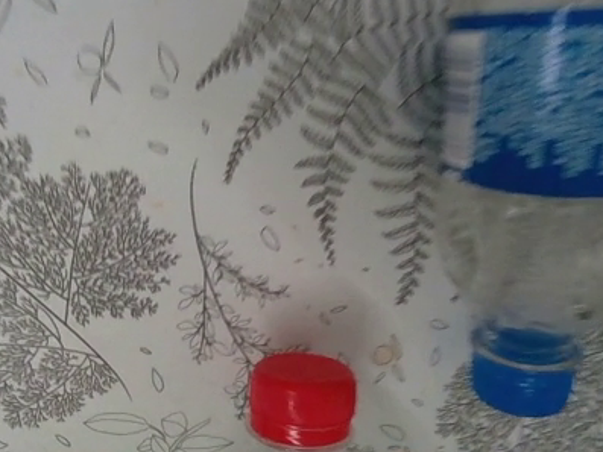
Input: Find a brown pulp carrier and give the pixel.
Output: Not in view
